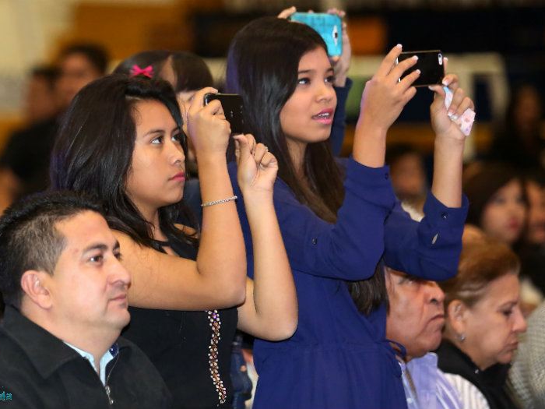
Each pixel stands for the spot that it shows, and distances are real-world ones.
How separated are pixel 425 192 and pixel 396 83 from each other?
916cm

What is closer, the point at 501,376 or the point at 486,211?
the point at 501,376

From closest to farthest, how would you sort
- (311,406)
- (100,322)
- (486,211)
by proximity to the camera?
1. (100,322)
2. (311,406)
3. (486,211)

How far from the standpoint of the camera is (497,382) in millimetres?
6253

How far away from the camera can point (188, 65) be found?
238 inches

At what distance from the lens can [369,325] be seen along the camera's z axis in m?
4.83

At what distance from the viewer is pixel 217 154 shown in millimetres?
4409

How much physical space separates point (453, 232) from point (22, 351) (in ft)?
5.02

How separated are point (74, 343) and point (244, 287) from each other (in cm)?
65

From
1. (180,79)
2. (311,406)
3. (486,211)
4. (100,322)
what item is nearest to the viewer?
(100,322)

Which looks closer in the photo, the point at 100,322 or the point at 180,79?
the point at 100,322

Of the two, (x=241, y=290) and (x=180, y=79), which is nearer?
(x=241, y=290)

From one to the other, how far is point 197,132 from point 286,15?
3.38ft

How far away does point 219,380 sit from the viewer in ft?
14.8

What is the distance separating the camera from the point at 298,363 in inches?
185

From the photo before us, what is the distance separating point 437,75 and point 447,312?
175cm

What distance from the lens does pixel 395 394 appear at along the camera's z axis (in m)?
4.84

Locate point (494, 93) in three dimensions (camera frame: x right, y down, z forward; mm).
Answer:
(1873, -941, 14947)

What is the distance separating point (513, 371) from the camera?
6884mm

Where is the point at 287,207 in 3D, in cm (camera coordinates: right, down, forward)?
(4, 1, 471)

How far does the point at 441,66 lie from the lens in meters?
4.73

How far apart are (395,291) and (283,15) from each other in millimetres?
987

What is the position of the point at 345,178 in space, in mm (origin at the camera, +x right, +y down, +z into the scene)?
(222, -81, 5389)
